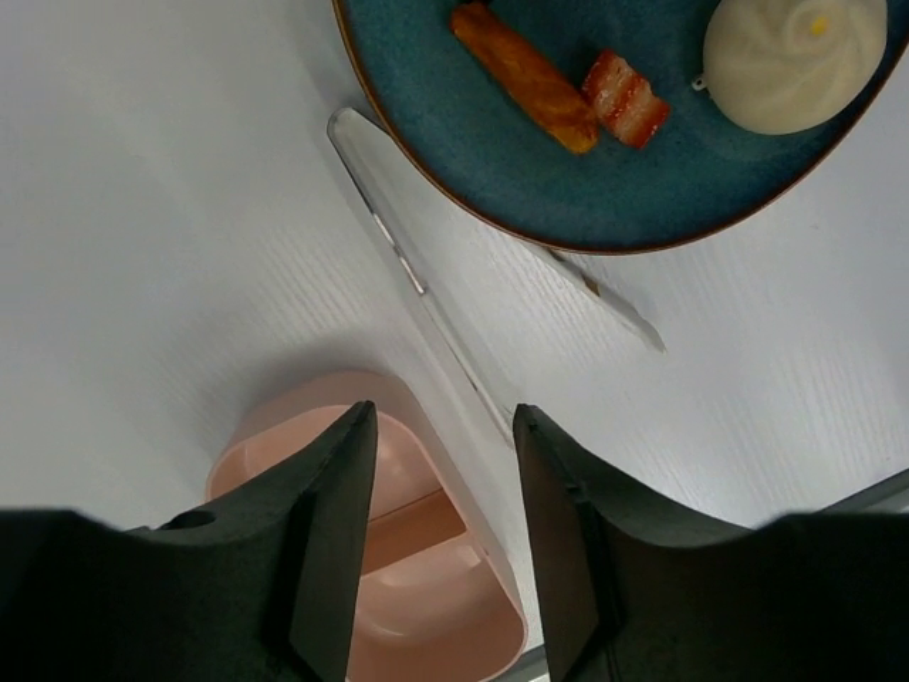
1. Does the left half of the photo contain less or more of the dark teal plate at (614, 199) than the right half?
less
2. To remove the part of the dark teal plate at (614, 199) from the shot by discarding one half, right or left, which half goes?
right
